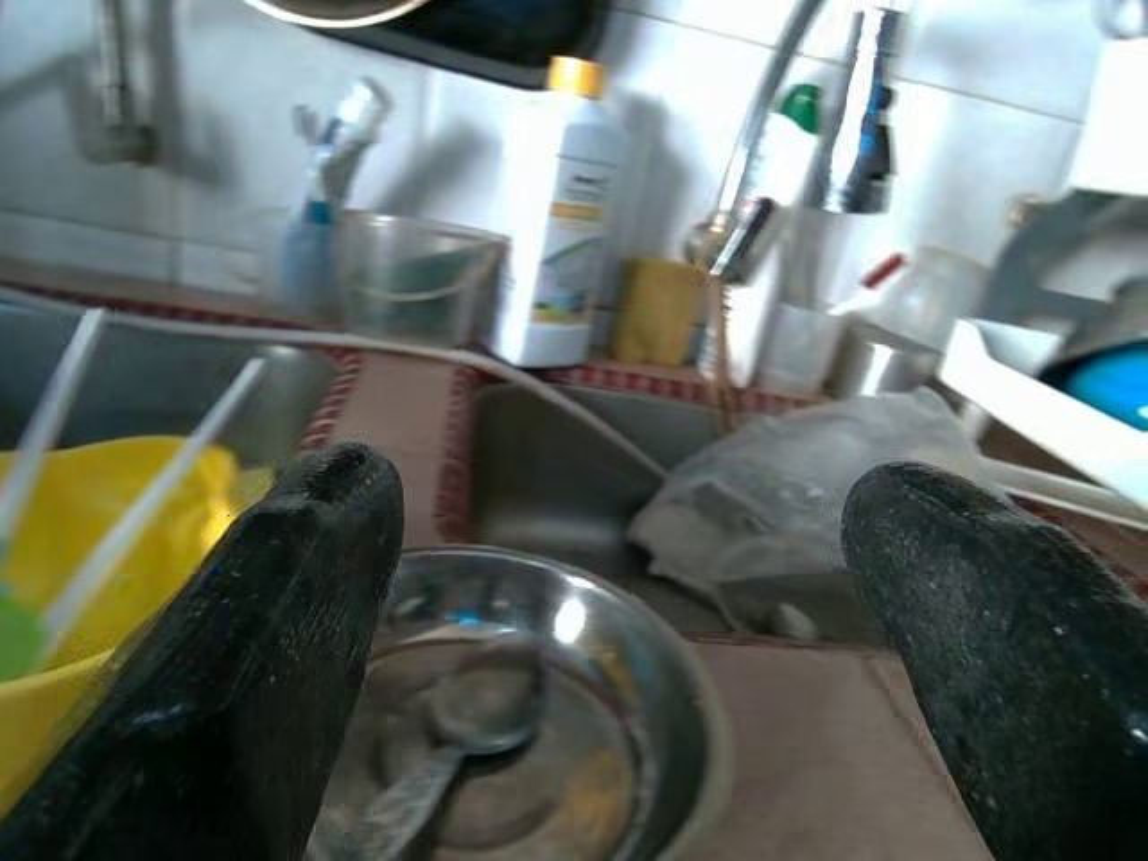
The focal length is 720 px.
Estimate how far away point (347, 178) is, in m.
0.538
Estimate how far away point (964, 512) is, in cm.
8.1
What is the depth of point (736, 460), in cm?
54.5
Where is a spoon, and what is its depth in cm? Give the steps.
Pixel: (485, 709)
Endpoints: (364, 817), (541, 657)
Span in pixels = sqrt((541 - 364)**2 + (817 - 657)**2) = 239 px
True span ~ 7.5 cm
Depth = focal length * true span / span in pixels = 720 * 7.5 / 239 = 22.6 cm
